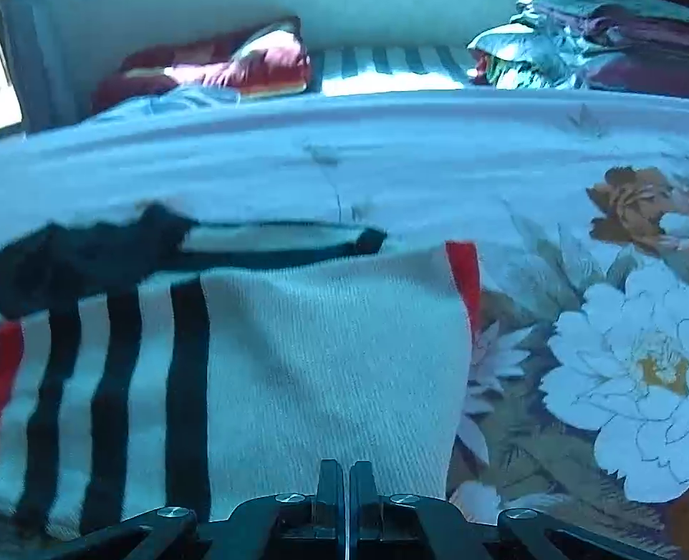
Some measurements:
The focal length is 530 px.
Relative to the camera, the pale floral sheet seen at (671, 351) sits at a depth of 23.5 centimeters.
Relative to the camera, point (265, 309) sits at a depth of 25.5 centimeters.
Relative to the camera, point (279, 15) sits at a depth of 173.2 centimeters.
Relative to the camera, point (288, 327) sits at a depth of 24.6 centimeters.
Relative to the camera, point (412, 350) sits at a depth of 23.4 centimeters.
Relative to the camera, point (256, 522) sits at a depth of 8.2 centimeters.
